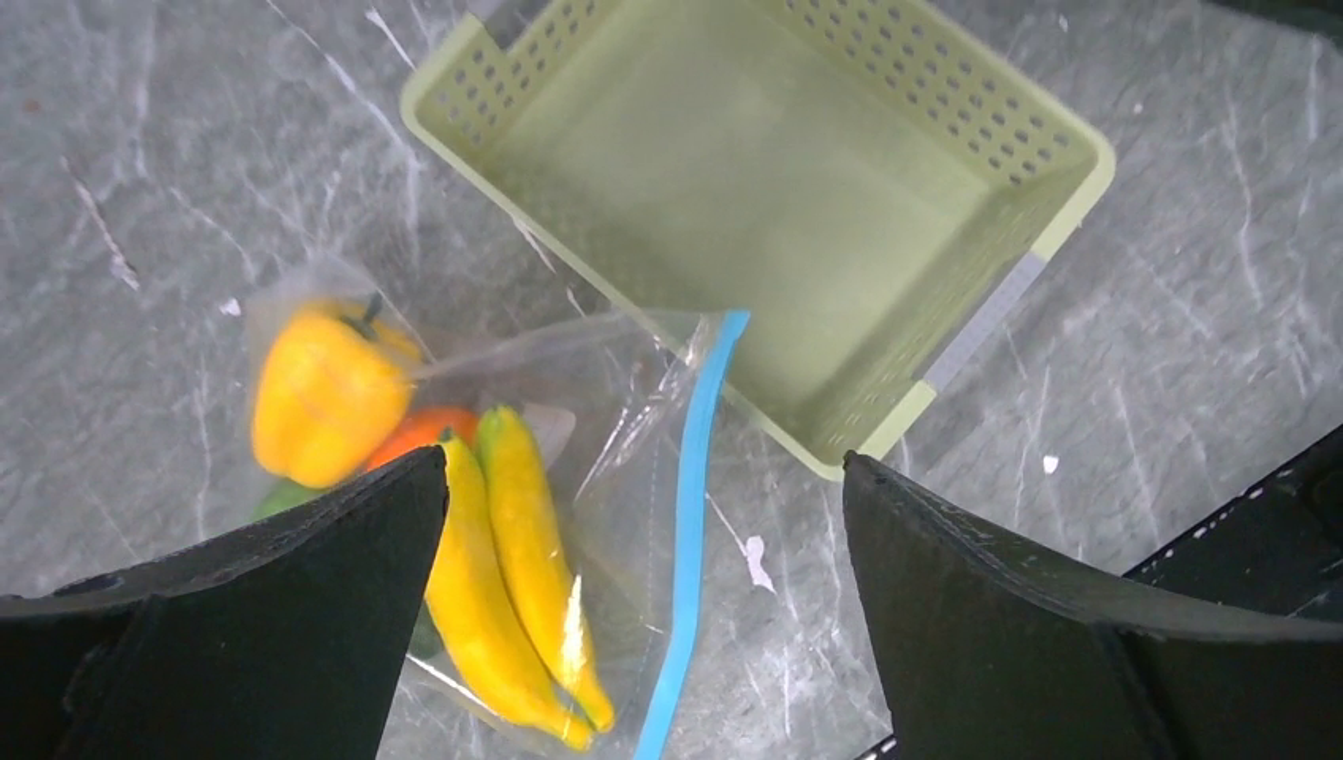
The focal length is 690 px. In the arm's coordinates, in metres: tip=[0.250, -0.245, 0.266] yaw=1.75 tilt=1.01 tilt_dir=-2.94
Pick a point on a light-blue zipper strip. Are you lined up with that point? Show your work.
Light-blue zipper strip: pixel (697, 434)
Spot straight below the gripper: (675, 466)
Gap right in the picture ~ 0.013 m
Gap up in the picture ~ 0.014 m
Picture right, in the arm's axes = (cos(yaw), sin(yaw)) = (cos(1.75), sin(1.75)) = (-0.178, 0.984)
Picture up, in the arm's axes = (-sin(yaw), cos(yaw)) = (-0.984, -0.178)
Move = gap right * picture right + gap up * picture up = 0.013 * (-0.178, 0.984) + 0.014 * (-0.984, -0.178) = (-0.016, 0.010) m
Target = tip + move = (0.250, -0.245) + (-0.016, 0.010) = (0.234, -0.235) m
Length of the move = sqrt((-0.016)**2 + 0.010**2) = 0.019 m
Lined up (within 0.02 m)? 0.019 < 0.02, so yes
